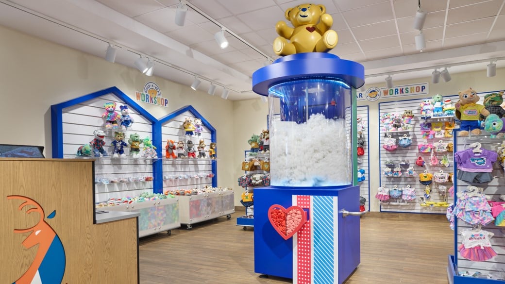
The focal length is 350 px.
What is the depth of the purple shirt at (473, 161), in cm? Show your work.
Edges: (454, 157), (497, 159)
Physical size ≈ 38.6 cm
Apparent size = √((497 − 454)² + (159 − 157)²) = 43 px
Distance from the camera = focal length × physical size / apparent size = 350 × 38.6 / 43 = 314.2 cm
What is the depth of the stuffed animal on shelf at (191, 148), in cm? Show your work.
Edges: (190, 140), (191, 158)
Physical size ≈ 38.1 cm
Apparent size = √((191 − 190)² + (158 − 140)²) = 18 px
Distance from the camera = focal length × physical size / apparent size = 350 × 38.1 / 18 = 740.8 cm
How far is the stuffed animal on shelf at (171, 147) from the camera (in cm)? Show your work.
Edges: (171, 139), (171, 158)
Physical size ≈ 36.7 cm
Apparent size = 158 − 139 = 19 px
Distance from the camera = focal length × physical size / apparent size = 350 × 36.7 / 19 = 676.1 cm
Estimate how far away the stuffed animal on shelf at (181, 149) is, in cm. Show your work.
Edges: (179, 141), (182, 158)
Physical size ≈ 35.0 cm
Apparent size = √((182 − 179)² + (158 − 141)²) = 17 px
Distance from the camera = focal length × physical size / apparent size = 350 × 35.0 / 17 = 720.6 cm
